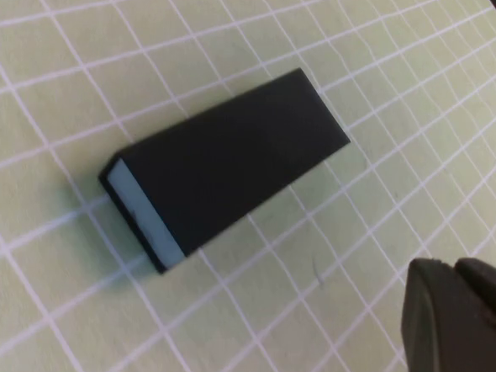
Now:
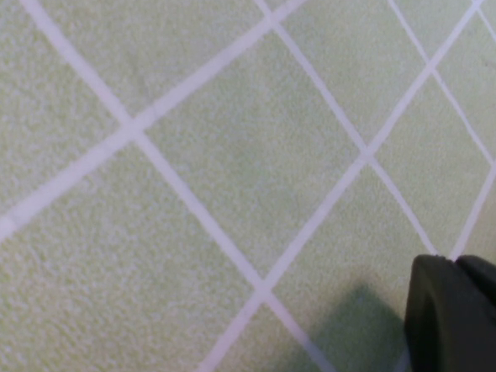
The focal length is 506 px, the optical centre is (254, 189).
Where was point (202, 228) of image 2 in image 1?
[75, 59]
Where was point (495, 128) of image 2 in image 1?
[239, 79]
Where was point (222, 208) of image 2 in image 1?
[84, 57]
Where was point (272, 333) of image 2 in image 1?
[92, 93]
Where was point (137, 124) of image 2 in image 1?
[61, 28]
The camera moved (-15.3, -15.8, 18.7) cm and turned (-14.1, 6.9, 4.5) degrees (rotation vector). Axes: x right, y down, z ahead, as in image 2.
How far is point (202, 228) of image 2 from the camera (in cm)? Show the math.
Match in image 1: (75, 59)
Lens distortion: small
Without the rotation = (75, 59) rotated by (14.1, -6.9, -4.5) degrees = (-37, -78)
Shift in y = -78 - 228 = -306 px
Pixels from centre = -78 - 189 = -267 px
Depth = (focal length * move down - pixels from centre * move ahead) / shift = (506 * (-15.8) - (-267) * 18.7) / (-306) = (-7994.8 - (-4992.9)) / (-306) = -3001.9 / (-306) = 9.8 cm
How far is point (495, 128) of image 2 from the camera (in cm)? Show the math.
Match in image 1: (239, 79)
Lens distortion: small
Without the rotation = (239, 79) rotated by (14.1, -6.9, -4.5) degrees = (158, -60)
Shift in x = 158 - 495 = -337 px
Pixels from centre = 158 - 254 = -96 px
Depth = (focal length * move right - pixels from centre * move ahead) / shift = (506 * (-15.3) - (-96) * 18.7) / (-337) = (-7741.8 - (-1795.2)) / (-337) = -5946.6 / (-337) = 17.6 cm
